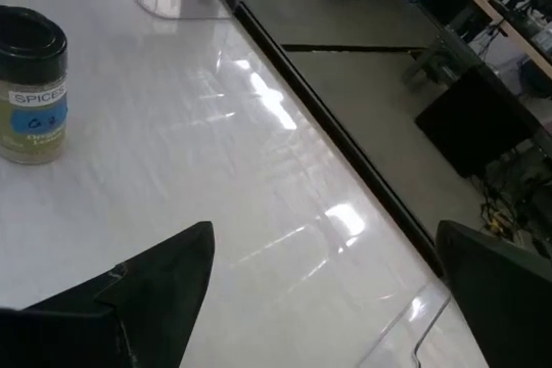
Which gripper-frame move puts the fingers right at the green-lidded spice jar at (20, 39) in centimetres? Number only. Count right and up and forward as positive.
[-17.2, +6.7, +11.0]
